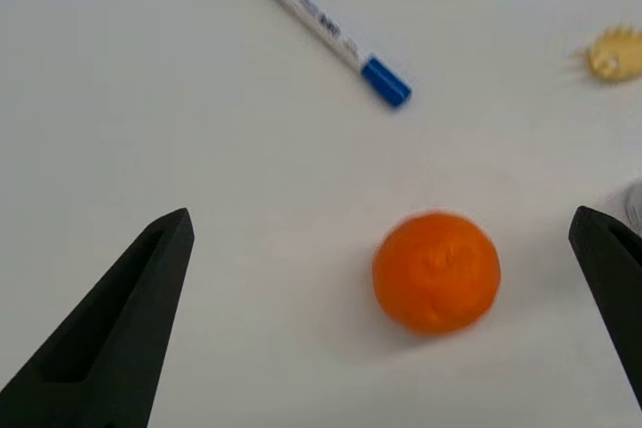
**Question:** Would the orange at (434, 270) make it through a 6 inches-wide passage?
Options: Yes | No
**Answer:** Yes

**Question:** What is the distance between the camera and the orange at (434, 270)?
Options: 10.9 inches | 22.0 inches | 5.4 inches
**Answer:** 10.9 inches

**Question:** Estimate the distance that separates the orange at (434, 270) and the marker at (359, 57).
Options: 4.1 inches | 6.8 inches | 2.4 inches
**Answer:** 6.8 inches

